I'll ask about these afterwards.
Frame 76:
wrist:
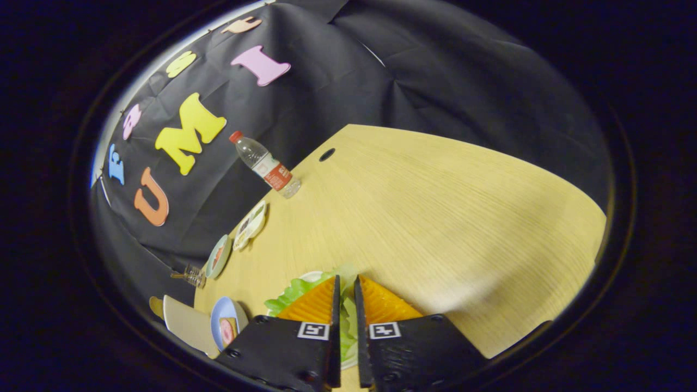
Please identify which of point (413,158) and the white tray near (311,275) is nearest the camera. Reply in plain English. Should be the white tray near (311,275).
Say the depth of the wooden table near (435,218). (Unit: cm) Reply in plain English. 15.6 cm, roughly.
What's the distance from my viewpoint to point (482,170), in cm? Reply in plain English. Maybe 15.1 cm.
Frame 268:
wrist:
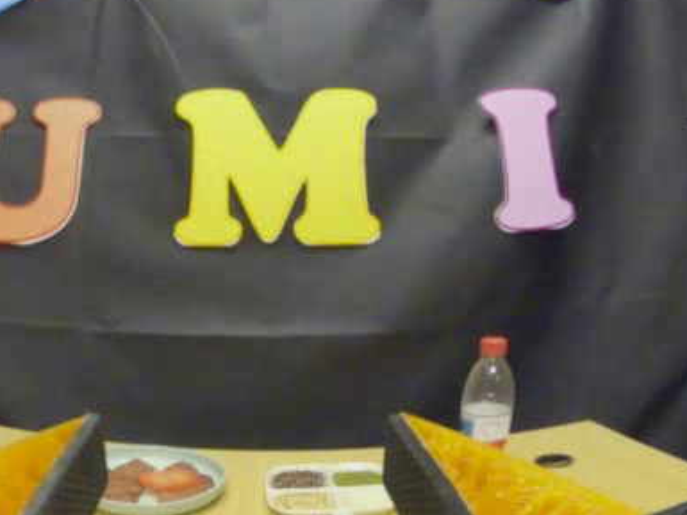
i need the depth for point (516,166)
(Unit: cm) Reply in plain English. About 104.2 cm from the camera.
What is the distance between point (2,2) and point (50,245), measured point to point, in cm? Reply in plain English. Around 58.1 cm, point to point.
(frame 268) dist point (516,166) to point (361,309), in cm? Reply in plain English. I'd say 41.9 cm.
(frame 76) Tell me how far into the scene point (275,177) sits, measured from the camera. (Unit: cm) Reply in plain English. Its depth is about 39.5 cm.
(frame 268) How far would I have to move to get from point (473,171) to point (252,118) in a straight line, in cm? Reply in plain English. Best guess: 42.0 cm.
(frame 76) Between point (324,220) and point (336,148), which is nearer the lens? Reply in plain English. Point (324,220) is in front.
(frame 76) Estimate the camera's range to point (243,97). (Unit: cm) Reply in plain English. Roughly 50.6 cm.
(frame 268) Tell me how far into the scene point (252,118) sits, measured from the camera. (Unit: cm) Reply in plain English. 98.4 cm, roughly.
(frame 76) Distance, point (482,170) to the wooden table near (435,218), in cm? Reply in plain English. approx 8.3 cm
